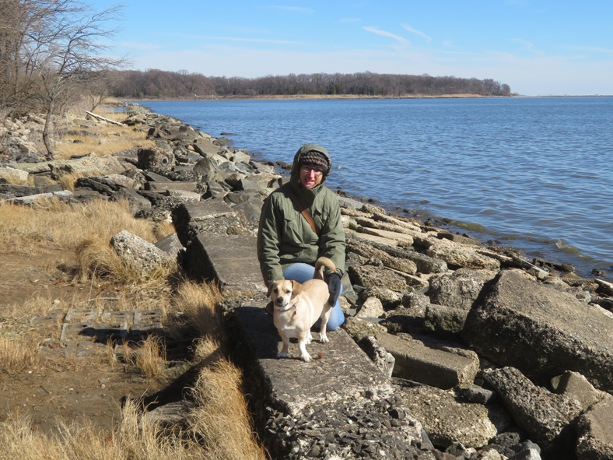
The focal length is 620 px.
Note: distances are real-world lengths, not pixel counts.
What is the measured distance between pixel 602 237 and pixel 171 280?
1214 cm

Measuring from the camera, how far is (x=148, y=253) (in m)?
7.54

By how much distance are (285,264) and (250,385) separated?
3.43 ft

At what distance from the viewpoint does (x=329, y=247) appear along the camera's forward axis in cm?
479

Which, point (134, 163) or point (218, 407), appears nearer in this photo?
point (218, 407)

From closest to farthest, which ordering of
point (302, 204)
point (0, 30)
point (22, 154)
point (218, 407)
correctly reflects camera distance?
point (218, 407) < point (302, 204) < point (0, 30) < point (22, 154)

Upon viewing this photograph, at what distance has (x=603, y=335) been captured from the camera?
5352 mm

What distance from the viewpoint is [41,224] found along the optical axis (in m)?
9.34

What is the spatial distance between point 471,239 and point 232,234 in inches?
318

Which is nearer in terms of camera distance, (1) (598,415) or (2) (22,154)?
(1) (598,415)

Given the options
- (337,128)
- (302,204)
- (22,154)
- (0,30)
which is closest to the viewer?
(302,204)

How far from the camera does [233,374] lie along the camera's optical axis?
14.3 ft

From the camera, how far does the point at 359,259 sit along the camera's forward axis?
9.70 meters

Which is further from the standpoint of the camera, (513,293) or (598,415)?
(513,293)

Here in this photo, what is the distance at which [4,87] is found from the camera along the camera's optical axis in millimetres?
14805

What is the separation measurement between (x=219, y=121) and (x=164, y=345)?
70743 mm

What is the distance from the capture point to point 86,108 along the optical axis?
3894cm

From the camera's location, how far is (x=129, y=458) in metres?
3.60

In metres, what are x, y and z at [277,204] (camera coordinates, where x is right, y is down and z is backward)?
(-0.22, -0.19, -4.67)

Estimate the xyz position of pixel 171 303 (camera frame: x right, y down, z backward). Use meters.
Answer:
(-1.47, 0.80, -6.71)

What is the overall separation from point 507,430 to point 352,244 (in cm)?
605

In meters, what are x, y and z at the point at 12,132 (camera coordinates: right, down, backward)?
(-10.22, -3.38, -21.44)

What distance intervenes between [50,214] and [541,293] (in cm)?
768
